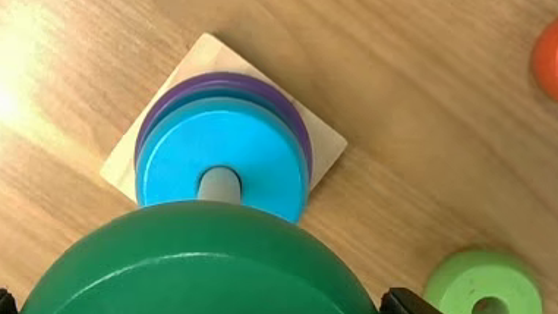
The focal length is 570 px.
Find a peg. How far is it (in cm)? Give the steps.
Pixel: (220, 185)
Opposite edges: (200, 181), (240, 187)
Size in pixels = sqrt((240 - 200)^2 + (187 - 181)^2) = 40 px
Real size: about 1.4 cm
Distance from the camera = focal length * real size / size in pixels = 570 * 1.4 / 40 = 19.9 cm
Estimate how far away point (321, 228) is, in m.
0.28
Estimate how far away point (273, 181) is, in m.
0.21
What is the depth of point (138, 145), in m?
0.24
